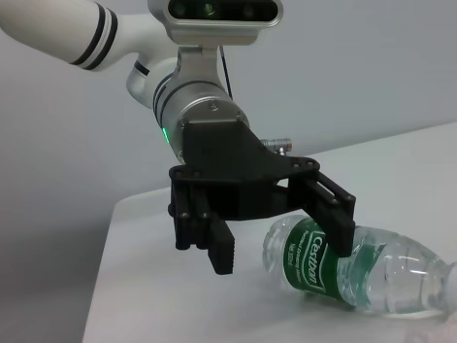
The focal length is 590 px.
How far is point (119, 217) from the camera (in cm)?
76.3
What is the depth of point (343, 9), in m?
0.862
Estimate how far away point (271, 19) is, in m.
0.411
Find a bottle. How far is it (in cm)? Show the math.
Pixel: (391, 275)
Edges: (363, 309), (386, 231)
Size in pixels = √((386 − 363)² + (309 − 231)²) = 81 px
Physical size ≈ 6.0 cm
Depth = focal length × physical size / size in pixels = 590 × 6.0 / 81 = 43.7 cm
